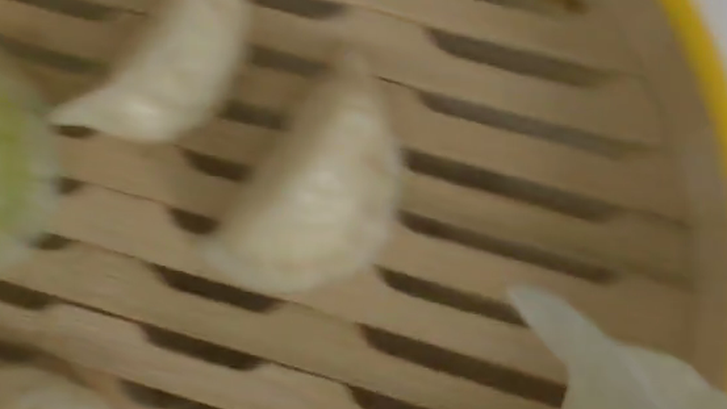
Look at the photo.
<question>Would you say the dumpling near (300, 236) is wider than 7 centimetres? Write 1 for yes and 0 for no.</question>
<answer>0</answer>
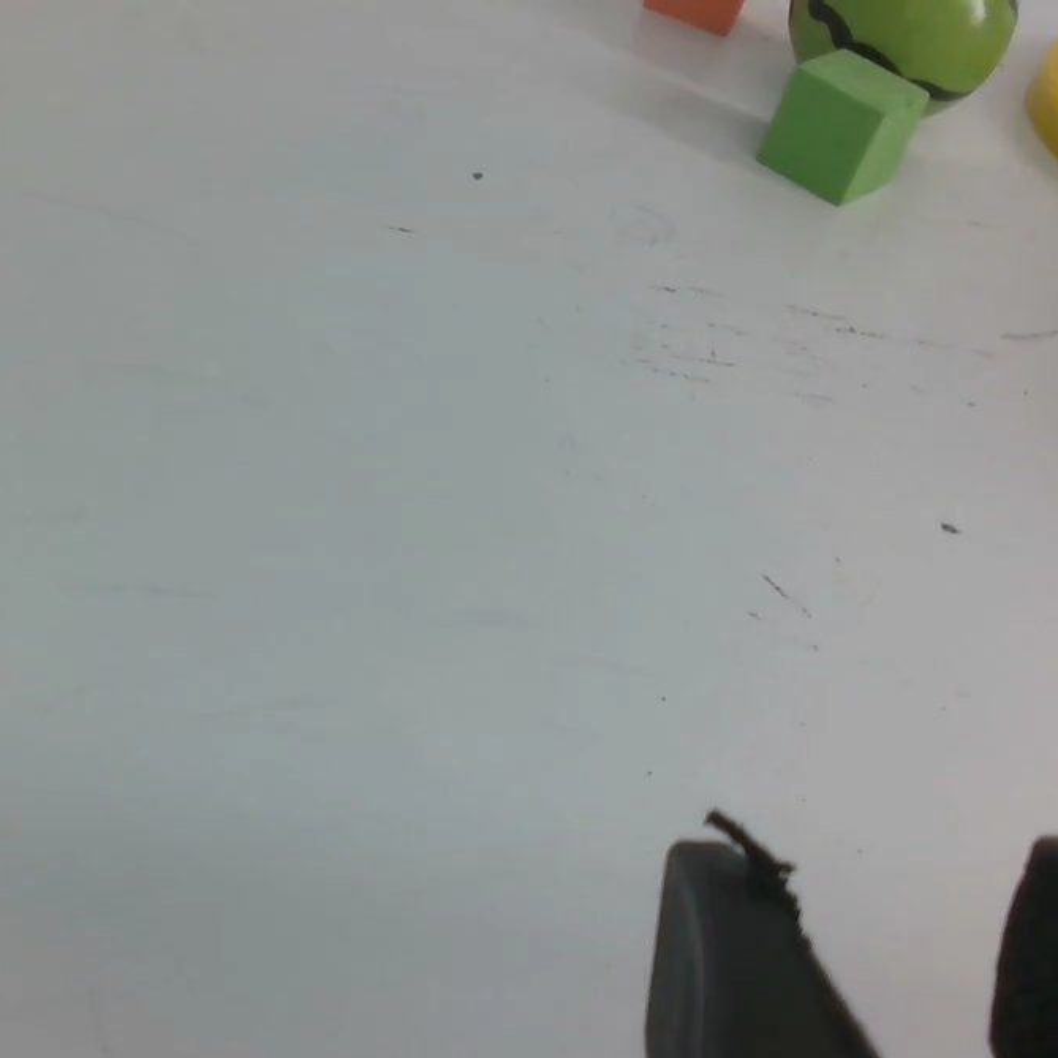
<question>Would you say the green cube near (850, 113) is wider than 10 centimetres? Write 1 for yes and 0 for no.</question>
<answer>0</answer>
